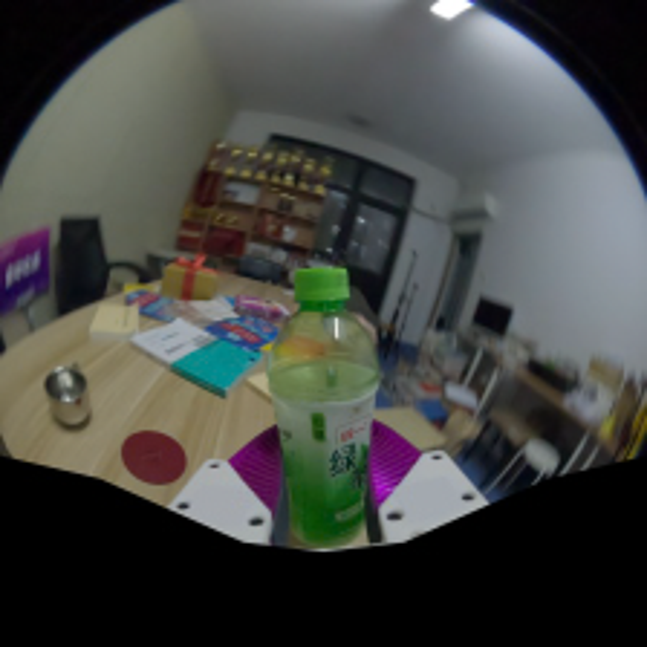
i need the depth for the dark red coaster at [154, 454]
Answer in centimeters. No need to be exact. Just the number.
22
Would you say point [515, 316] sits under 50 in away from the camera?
no
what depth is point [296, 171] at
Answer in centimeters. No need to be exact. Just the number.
281
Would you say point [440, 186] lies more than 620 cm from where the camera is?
no
